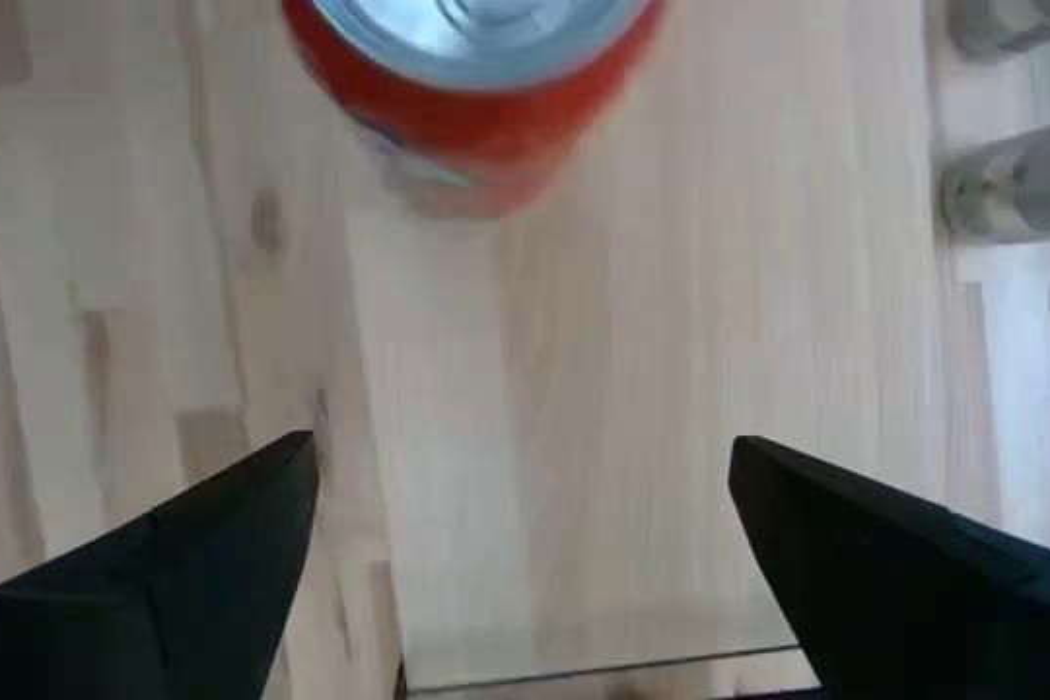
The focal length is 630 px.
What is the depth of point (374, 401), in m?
0.214
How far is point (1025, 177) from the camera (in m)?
0.300
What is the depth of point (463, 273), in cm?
21.0
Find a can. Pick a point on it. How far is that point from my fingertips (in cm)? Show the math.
Where the fingertips would meet: at (541, 459), depth ~ 10.9 cm
Can: at (1015, 187), depth ~ 30.5 cm
Ahead = object depth - fingertip depth = 30.5 - 10.9 = 19.6 cm
Right of the fingertips ~ 25.1 cm
Down from the fingertips ~ -9.9 cm
Total distance = sqrt(ahead**2 + right**2 + down**2) = sqrt(19.6**2 + 25.1**2 + (-9.9)**2) = 33.3 cm
